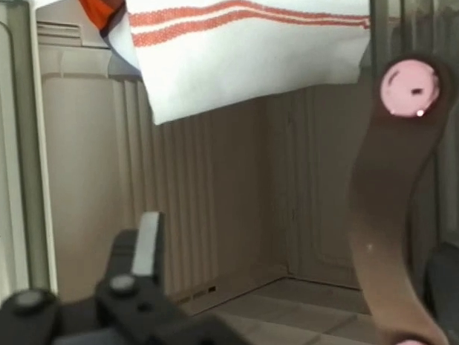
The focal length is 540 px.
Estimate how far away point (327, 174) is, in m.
0.454
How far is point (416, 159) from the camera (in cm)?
14.0
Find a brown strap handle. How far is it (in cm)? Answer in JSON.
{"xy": [417, 88], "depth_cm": 13.9}
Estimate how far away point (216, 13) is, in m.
0.281
